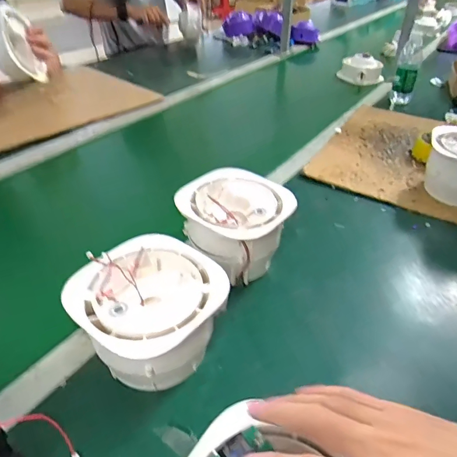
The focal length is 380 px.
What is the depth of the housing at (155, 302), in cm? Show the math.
Opposite edges: (68, 277), (202, 361)
True span ≈ 17.1 cm
Span in pixels = √((202 - 68)² + (361 - 277)²) = 158 px
Distance = focal length · true span / span in pixels = 380 · 17.1 / 158 = 41.1 cm
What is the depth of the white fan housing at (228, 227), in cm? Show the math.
Opposite edges: (180, 187), (267, 271)
True span ≈ 17.1 cm
Span in pixels = √((267 - 180)² + (271 - 187)²) = 121 px
Distance = focal length · true span / span in pixels = 380 · 17.1 / 121 = 53.7 cm
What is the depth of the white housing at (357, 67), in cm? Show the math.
Opposite edges: (336, 75), (382, 75)
True span ≈ 16.9 cm
Span in pixels = 382 - 336 = 46 px
Distance = focal length · true span / span in pixels = 380 · 16.9 / 46 = 139.6 cm
